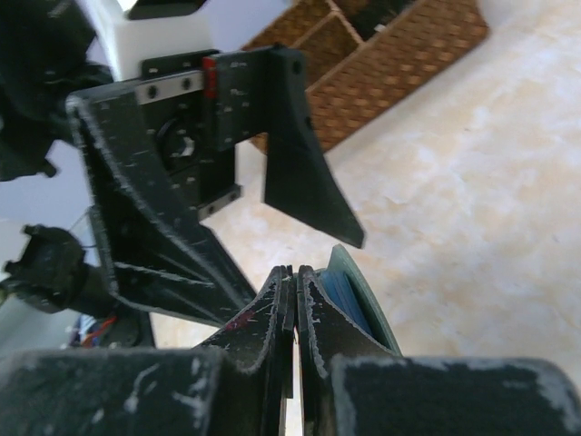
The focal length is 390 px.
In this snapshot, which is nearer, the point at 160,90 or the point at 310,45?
the point at 160,90

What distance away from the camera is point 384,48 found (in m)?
0.362

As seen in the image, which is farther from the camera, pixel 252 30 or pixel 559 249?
pixel 252 30

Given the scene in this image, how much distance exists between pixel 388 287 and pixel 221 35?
0.571 m

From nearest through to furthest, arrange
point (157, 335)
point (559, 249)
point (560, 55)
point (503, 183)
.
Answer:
point (559, 249), point (503, 183), point (560, 55), point (157, 335)

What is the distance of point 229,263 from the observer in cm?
16.8

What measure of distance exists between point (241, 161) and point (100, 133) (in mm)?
410

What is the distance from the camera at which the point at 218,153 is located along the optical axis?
233 millimetres

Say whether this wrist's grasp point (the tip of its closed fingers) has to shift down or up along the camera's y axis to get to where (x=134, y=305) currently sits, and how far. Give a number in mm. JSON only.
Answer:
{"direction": "down", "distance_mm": 20}

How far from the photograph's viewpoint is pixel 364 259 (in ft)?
1.132

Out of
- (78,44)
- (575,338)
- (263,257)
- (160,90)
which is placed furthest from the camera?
(263,257)

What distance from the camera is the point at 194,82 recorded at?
0.636ft

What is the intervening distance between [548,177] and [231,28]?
593 mm

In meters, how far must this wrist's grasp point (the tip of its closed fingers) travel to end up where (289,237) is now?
0.268

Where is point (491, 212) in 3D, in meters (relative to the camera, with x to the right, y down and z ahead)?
(0.154, -0.005, 0.294)

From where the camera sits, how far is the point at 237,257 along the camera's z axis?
17.81 inches

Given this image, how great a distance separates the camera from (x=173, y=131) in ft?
0.659

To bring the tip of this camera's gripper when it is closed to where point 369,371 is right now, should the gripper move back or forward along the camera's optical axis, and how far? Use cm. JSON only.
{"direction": "back", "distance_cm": 11.7}

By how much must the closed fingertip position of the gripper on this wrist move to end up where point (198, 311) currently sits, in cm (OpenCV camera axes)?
(-4.5, 2.2, 3.4)

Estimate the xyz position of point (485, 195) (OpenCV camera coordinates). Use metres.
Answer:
(0.154, -0.018, 0.303)

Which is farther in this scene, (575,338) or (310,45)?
(310,45)

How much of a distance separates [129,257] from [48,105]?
0.104 m

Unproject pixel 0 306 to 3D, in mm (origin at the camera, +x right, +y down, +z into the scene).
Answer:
(-576, 176, 795)

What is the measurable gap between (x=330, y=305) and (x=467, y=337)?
0.203m

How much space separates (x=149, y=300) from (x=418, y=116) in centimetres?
31.0

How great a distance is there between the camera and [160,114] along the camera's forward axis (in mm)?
193

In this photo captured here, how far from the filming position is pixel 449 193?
12.74 inches
